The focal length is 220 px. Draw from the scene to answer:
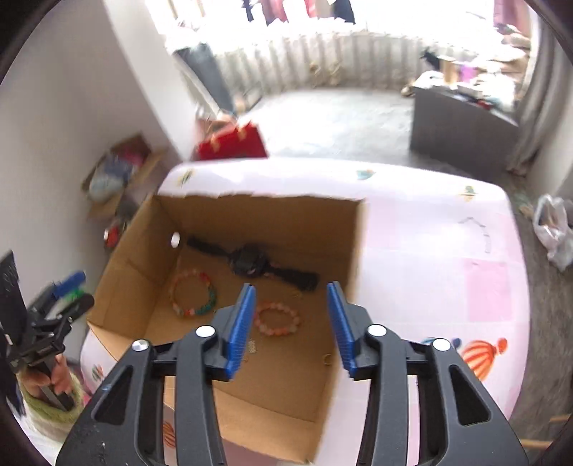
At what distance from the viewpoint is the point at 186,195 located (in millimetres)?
282

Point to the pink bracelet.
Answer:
(278,318)

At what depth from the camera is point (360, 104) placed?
141.0 cm

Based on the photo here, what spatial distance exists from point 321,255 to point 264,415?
8.77 inches

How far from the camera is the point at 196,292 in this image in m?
0.314

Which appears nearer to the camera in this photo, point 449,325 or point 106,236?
point 449,325

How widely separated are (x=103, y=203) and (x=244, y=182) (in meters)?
0.930

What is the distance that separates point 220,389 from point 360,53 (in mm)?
2210

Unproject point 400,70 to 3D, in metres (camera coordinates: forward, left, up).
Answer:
(1.387, -0.984, 1.454)

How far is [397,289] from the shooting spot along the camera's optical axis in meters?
0.259

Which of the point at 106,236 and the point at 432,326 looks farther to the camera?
the point at 106,236

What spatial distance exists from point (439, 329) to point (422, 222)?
0.548 feet

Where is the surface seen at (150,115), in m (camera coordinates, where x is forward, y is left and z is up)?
(0.773, 0.655, 0.550)

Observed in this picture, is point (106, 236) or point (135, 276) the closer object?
point (135, 276)

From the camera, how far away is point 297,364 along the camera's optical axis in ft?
0.763

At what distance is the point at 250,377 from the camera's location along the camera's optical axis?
23.0cm

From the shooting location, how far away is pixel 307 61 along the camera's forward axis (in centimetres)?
153.6

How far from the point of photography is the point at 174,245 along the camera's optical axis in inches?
13.64
